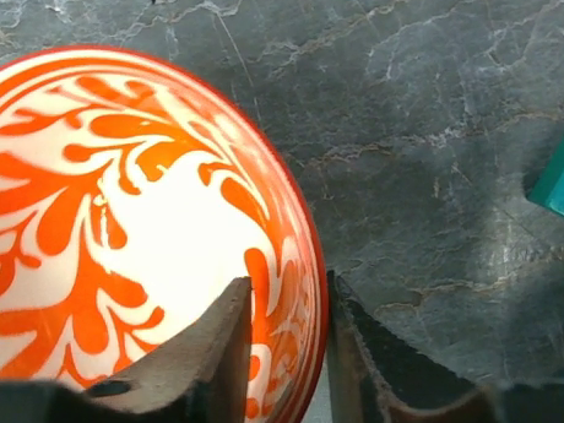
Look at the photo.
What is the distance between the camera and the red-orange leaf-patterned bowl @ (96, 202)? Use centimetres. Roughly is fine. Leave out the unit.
16

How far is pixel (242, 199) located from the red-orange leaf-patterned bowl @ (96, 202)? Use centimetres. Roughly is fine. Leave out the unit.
5

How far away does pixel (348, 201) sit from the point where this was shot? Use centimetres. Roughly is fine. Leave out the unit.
17

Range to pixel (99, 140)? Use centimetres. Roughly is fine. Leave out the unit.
15

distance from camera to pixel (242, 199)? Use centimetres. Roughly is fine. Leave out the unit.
15

